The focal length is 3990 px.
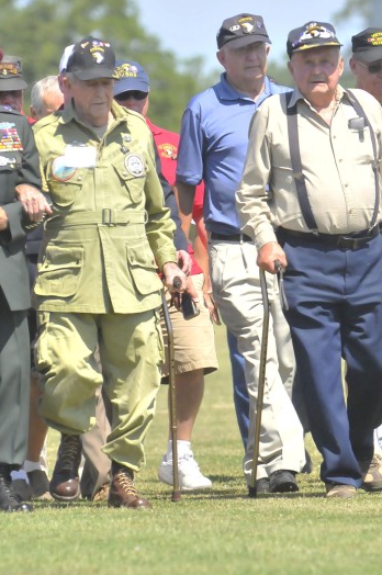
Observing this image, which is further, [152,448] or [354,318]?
[152,448]

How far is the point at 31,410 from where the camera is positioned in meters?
21.0

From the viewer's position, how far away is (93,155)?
17.9 metres

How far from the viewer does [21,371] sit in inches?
709

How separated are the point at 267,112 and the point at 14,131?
50.5 inches

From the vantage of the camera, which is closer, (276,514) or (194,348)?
(276,514)

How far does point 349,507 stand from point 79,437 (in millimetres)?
2135

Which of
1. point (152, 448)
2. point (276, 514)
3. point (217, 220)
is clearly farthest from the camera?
point (152, 448)

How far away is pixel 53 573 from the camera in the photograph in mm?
13613

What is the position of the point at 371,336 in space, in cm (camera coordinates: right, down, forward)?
(84, 23, 1861)

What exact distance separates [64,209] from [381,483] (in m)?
2.45

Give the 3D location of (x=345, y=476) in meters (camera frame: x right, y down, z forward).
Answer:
(0.72, 0.88, 18.57)

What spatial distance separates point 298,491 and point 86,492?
113 cm

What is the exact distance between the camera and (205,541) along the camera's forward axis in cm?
1498

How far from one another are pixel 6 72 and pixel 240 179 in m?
3.21

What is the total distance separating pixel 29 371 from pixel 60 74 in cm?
141

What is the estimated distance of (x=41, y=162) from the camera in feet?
59.2

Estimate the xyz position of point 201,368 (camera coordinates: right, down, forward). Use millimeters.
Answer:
(56, 434, 21450)

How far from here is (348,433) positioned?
1856 cm

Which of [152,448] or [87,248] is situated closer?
[87,248]

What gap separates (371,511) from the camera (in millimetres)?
17011

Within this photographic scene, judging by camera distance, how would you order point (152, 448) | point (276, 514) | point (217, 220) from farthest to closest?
1. point (152, 448)
2. point (217, 220)
3. point (276, 514)

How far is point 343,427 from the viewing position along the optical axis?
18436 mm
